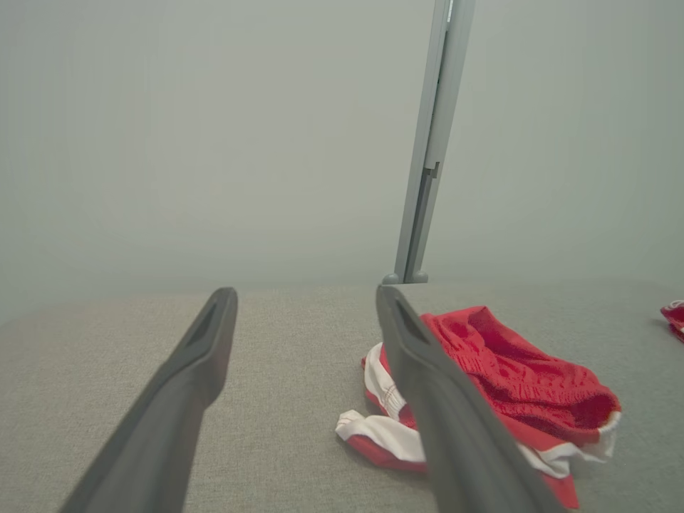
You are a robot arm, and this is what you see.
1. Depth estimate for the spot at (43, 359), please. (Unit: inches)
Estimated at 13.2 inches.
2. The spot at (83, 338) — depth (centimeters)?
36.9 centimeters, roughly.
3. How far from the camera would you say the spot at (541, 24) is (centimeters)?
Estimated at 68.3 centimeters.
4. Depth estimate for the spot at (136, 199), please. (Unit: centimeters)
Roughly 64.4 centimeters.
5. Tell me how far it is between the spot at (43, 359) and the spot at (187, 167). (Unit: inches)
They're about 16.4 inches apart.
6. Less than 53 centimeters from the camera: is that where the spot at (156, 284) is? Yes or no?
No
